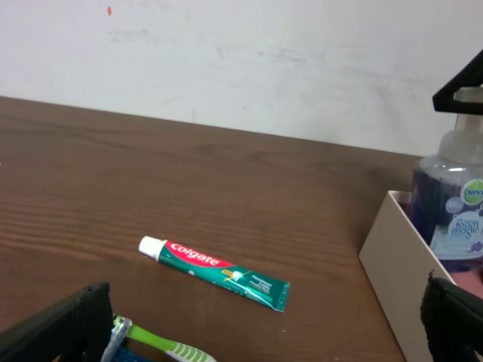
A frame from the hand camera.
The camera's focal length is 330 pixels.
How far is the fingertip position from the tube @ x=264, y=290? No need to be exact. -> ~21 centimeters.
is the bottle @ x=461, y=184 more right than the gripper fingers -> Yep.
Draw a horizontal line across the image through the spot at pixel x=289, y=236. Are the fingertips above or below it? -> Below.
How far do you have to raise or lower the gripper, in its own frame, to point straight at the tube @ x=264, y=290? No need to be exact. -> Down: 15 centimeters.
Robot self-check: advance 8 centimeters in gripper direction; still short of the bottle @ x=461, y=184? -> Yep.
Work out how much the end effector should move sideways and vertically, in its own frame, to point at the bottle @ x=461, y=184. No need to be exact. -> Right: 17 centimeters and down: 5 centimeters.
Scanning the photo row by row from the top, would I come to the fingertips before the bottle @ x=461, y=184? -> Nope.
